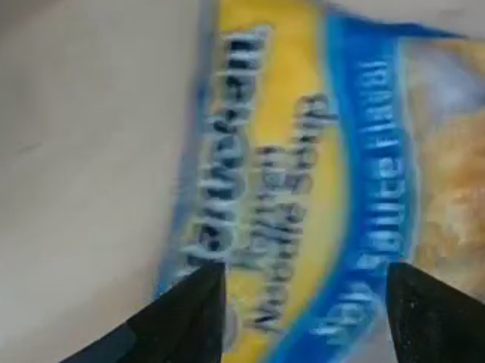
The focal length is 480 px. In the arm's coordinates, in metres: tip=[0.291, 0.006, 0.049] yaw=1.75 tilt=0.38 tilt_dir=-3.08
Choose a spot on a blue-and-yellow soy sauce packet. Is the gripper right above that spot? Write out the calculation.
Blue-and-yellow soy sauce packet: pixel (376, 206)
Where the gripper would land: (289, 265)
Gap right in the image ≈ 0.026 m
Gap up in the image ≈ 0.018 m
Image right, in the arm's axes = (cos(yaw), sin(yaw)) = (cos(1.75), sin(1.75)) = (-0.178, 0.984)
Image up, in the arm's axes = (-sin(yaw), cos(yaw)) = (-0.984, -0.178)
Move = gap right * image right + gap up * image up = 0.026 * (-0.178, 0.984) + 0.018 * (-0.984, -0.178) = (-0.022, 0.022) m
Target = tip + move = (0.291, 0.006) + (-0.022, 0.022) = (0.269, 0.028) m
Distance to move = sqrt((-0.022)^2 + 0.022^2) = 0.031 m
Lined up (within 0.02 m)? 0.031 >= 0.02, so no
